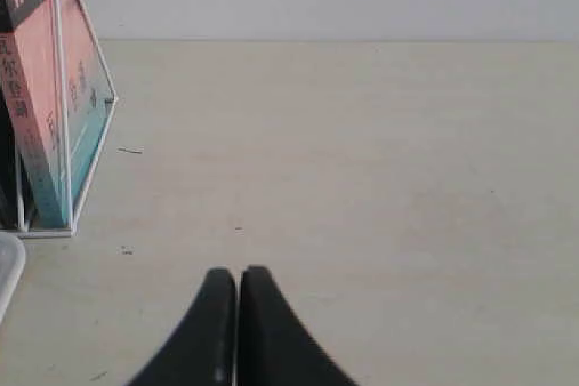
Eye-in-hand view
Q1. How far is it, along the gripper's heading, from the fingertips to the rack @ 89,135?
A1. It's 349 mm.

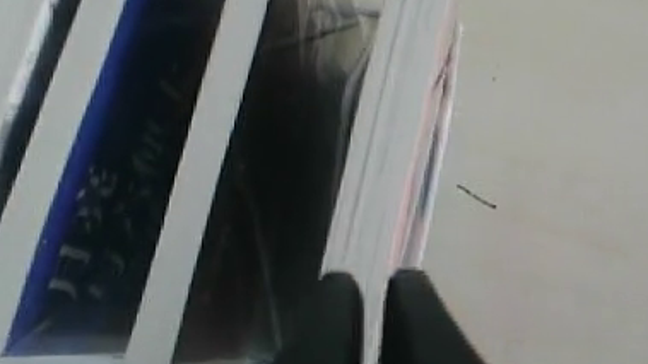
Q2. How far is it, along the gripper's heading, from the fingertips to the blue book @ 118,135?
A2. It's 114 mm.

